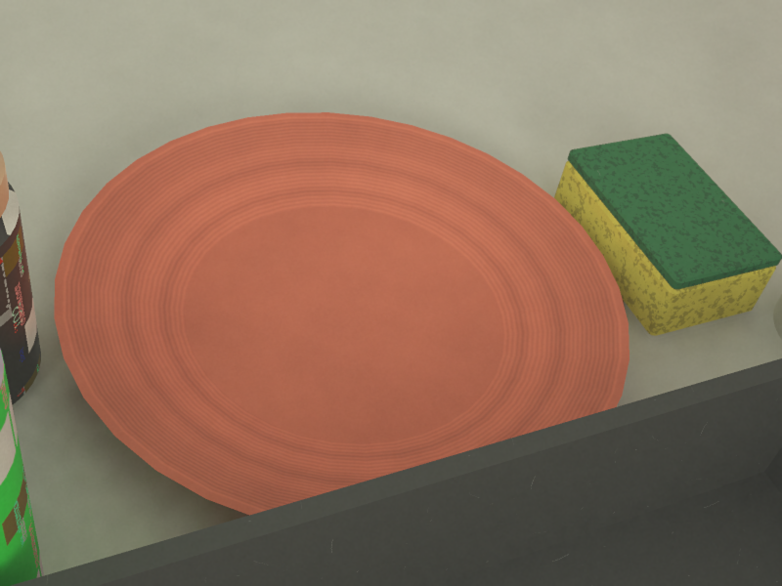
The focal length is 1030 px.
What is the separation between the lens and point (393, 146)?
0.513 metres

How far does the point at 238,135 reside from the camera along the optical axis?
49.8cm

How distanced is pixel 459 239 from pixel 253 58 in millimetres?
178

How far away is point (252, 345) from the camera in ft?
1.403

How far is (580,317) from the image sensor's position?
45.0cm

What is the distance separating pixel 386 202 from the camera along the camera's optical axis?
0.500 meters

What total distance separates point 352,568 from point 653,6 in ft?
1.625

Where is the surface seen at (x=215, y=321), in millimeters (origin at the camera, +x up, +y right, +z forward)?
(-12, -74, 434)

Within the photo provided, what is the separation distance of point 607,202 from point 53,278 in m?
0.251

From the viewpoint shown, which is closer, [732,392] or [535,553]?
[732,392]

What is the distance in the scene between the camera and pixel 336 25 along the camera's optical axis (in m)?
0.615

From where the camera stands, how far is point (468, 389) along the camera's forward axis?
428 mm

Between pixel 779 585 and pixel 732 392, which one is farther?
pixel 779 585

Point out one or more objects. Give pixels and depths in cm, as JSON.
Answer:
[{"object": "sponge", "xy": [667, 232], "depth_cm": 46.5}]

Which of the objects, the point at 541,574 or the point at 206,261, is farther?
the point at 206,261

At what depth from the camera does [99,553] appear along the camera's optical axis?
35.7 centimetres

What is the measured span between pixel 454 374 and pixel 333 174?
0.128m

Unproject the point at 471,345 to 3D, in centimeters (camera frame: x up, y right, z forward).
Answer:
(-2.3, 3.5, 44.6)
